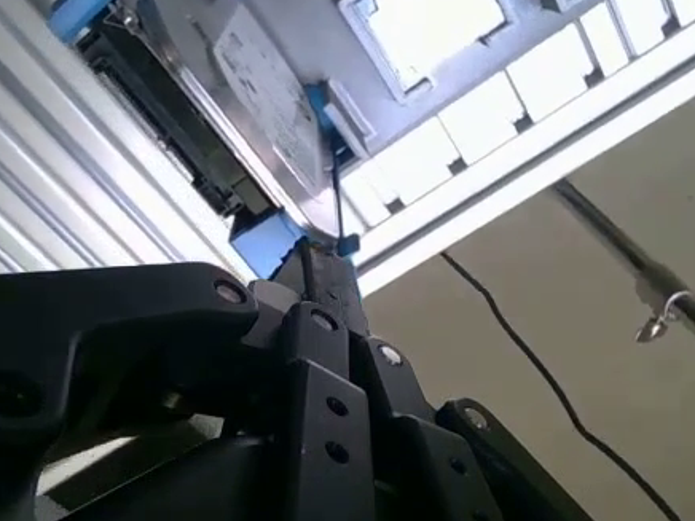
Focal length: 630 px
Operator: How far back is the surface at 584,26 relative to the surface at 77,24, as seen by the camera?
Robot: 175 millimeters
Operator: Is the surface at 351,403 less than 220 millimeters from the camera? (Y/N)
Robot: Y
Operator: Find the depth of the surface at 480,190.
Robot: 364 millimeters
